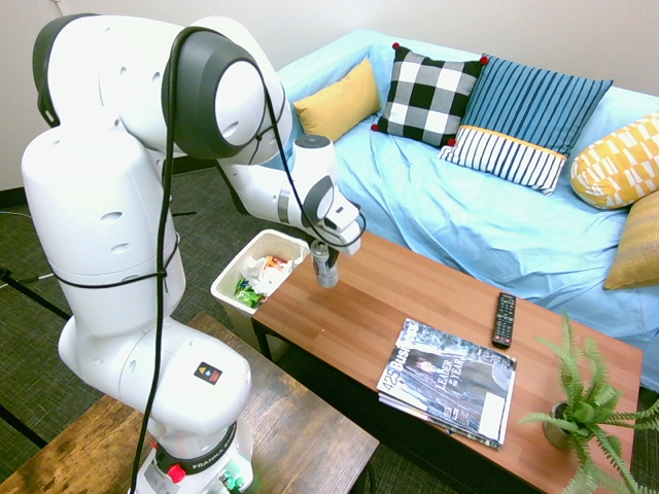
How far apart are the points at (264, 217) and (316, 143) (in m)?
0.168
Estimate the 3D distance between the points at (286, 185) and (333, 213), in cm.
14.4
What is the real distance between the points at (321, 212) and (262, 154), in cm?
23.0
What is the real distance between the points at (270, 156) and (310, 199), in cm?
17.6
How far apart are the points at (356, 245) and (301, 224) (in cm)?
17.9
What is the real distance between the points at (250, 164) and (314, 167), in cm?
19.1
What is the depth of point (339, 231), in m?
0.831
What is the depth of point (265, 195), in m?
0.730
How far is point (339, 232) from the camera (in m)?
0.842
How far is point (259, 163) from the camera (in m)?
0.557
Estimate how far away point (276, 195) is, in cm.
72.3
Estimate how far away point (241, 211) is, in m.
0.766
